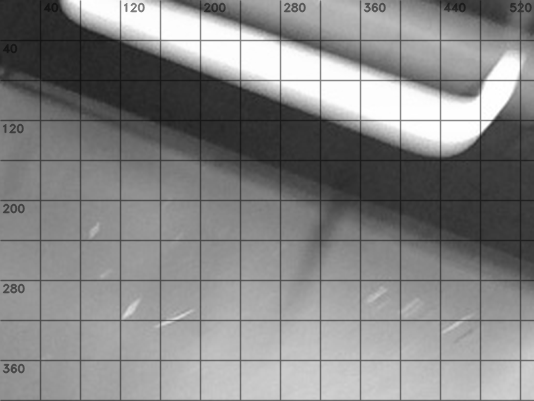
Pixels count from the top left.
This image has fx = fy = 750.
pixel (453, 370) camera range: 38.1 centimetres
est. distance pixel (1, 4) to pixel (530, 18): 24.8 centimetres
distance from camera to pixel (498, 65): 25.3 centimetres
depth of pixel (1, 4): 36.3 centimetres
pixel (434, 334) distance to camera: 38.8 centimetres
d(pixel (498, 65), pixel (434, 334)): 17.6 centimetres
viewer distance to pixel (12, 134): 41.6 centimetres
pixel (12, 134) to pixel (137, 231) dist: 9.5 centimetres
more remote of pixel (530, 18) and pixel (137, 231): pixel (137, 231)
